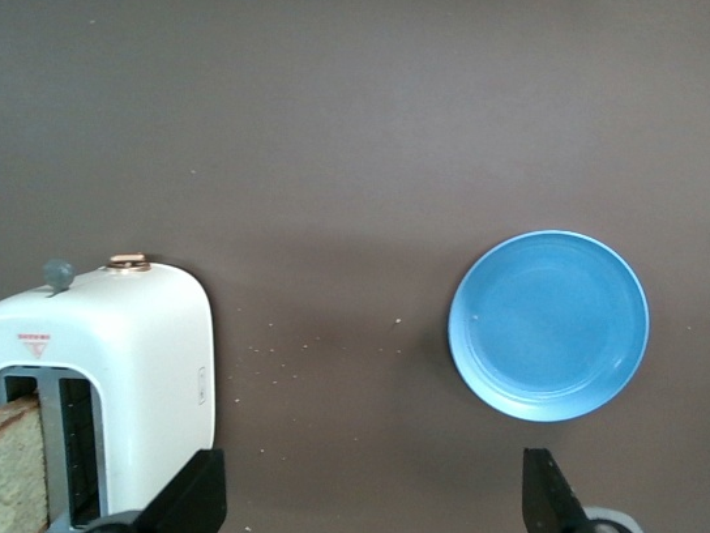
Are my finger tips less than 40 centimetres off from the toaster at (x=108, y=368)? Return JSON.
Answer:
{"result": true}
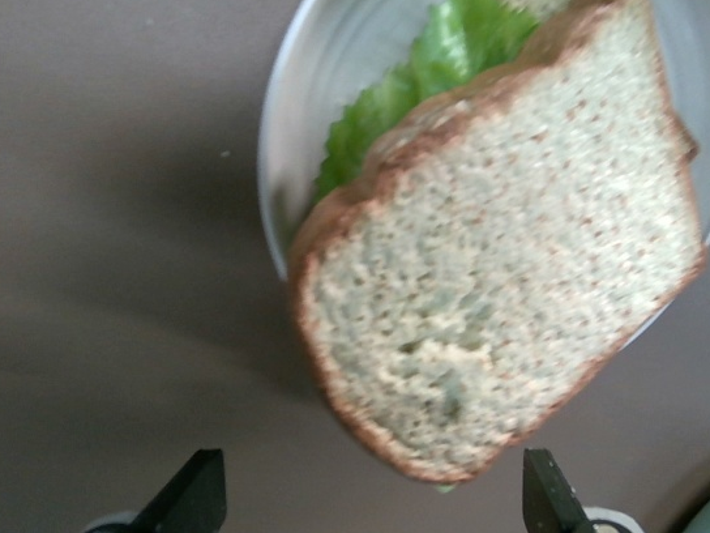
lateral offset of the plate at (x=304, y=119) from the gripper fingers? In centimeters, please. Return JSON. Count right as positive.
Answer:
{"right_cm": -2.4}
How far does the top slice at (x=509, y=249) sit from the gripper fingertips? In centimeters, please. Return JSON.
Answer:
{"result_cm": 8.1}
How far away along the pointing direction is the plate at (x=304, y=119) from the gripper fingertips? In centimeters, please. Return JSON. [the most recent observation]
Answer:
{"result_cm": 1.3}
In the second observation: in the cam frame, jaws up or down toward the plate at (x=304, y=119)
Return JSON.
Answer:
{"result": "up"}
